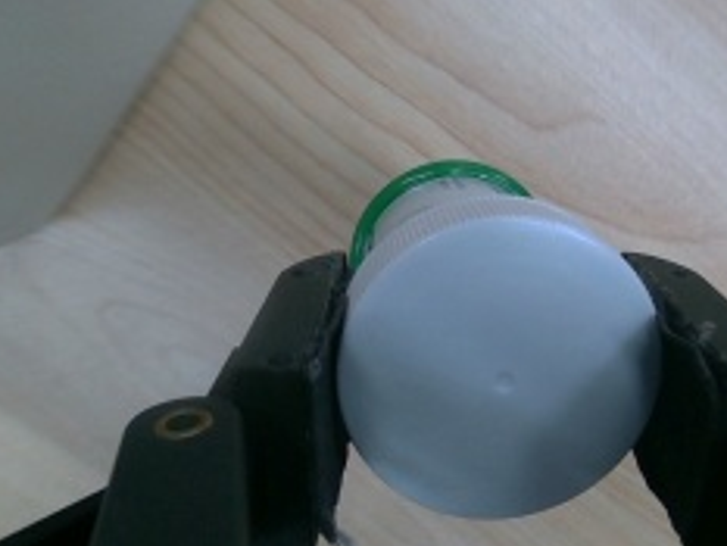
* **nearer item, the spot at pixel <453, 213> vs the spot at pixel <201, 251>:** spot at pixel <453, 213>
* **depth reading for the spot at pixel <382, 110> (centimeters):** 18.4
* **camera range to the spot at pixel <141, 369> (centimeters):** 20.7
